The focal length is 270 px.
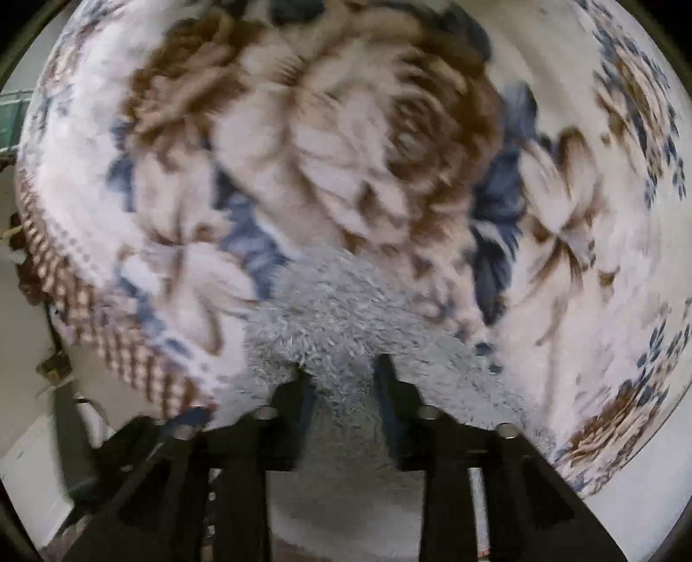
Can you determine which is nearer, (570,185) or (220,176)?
(570,185)

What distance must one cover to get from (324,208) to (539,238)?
165mm

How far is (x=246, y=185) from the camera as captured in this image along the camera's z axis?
19.5 centimetres

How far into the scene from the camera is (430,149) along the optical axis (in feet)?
0.531

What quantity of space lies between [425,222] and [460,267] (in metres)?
0.042

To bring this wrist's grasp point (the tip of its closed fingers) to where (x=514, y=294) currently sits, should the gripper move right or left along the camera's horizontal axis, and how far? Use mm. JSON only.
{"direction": "right", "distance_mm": 131}

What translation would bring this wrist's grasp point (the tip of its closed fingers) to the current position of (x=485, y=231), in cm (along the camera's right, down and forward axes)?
(9.8, -8.4, 4.7)

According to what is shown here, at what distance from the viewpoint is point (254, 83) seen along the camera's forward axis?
0.523 feet

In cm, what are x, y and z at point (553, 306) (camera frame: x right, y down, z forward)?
(17.5, 0.7, 18.4)

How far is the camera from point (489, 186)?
163 millimetres

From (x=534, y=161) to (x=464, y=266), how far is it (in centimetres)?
10.0

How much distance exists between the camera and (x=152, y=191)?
0.690ft

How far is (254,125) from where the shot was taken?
0.174m

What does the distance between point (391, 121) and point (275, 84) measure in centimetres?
9.5

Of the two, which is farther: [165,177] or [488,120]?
[165,177]

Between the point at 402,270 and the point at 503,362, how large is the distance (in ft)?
0.407

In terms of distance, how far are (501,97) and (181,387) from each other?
0.387 meters

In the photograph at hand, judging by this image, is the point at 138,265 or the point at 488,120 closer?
the point at 488,120

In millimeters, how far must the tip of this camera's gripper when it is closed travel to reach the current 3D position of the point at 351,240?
104

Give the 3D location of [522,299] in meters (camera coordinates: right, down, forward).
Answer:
(0.140, 0.001, 0.188)

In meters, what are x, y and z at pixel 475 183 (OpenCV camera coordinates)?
(0.089, -0.079, 0.164)

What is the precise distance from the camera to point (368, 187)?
0.180m

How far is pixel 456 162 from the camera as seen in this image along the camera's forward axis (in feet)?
0.530

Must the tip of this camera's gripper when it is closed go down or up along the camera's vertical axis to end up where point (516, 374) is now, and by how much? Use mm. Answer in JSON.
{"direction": "down", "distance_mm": 33}

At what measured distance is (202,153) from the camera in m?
0.189
